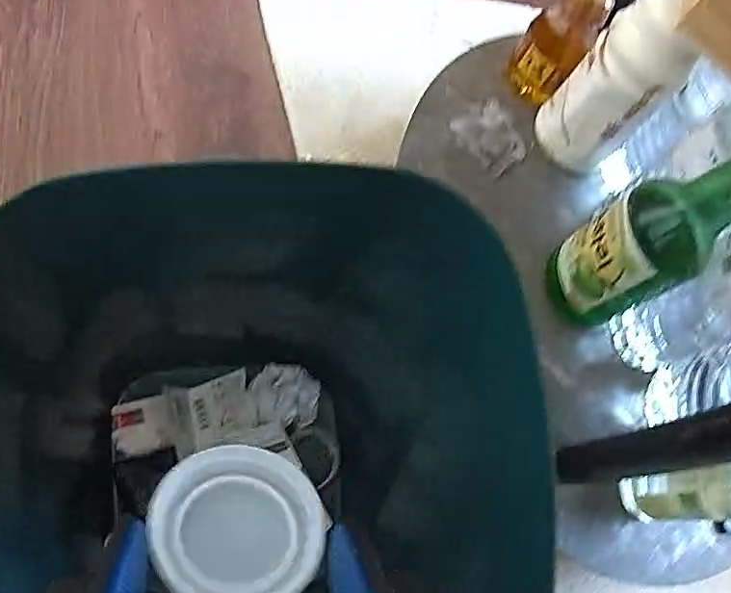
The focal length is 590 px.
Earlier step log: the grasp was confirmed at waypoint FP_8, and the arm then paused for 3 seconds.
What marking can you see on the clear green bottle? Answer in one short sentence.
It has a pale yellow-green label with dark lettering.
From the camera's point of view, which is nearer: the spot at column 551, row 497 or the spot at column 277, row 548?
the spot at column 277, row 548
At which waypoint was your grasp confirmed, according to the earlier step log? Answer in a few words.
Waypoint FP_8
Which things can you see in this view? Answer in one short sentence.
I can see a dark green container with papers in it, a round white object between blue gripper fingers, and several bottles on a round grey surface.
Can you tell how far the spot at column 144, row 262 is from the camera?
10.7 inches
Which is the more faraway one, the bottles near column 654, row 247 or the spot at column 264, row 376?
the spot at column 264, row 376
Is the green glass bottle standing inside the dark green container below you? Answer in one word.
No
